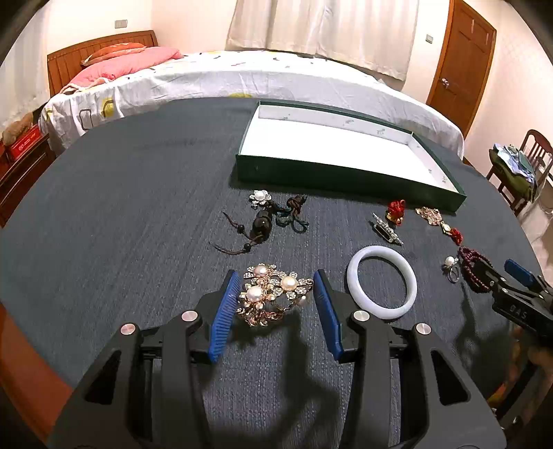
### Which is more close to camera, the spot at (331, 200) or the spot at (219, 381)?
The spot at (219, 381).

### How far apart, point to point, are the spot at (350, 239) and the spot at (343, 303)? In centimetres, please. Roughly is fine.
Around 11 cm.

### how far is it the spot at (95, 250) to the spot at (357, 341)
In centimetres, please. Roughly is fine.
Around 23 cm.

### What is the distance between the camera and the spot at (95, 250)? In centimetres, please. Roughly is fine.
Around 15 cm.

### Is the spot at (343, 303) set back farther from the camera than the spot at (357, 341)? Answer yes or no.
Yes.

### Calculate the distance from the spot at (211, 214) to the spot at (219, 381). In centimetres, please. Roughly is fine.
Around 15 cm.

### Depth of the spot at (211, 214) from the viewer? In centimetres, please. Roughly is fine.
Around 20 cm.

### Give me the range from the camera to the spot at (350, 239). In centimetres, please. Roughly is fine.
Around 19 cm.

